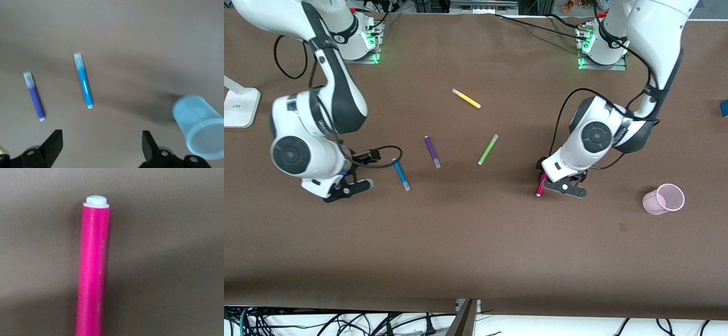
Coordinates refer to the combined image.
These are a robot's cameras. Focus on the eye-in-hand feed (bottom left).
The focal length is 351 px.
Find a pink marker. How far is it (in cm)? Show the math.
Location: (91, 303)
Edges: (77, 301), (102, 302)
Size in the image = √((102 - 77)² + (302 - 301)²) = 25 px
Real size ≈ 1.5 cm
Depth = focal length × real size / size in the image = 351 × 1.5 / 25 = 21.1 cm
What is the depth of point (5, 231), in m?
0.21
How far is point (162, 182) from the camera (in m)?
0.21
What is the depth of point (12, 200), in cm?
20.8
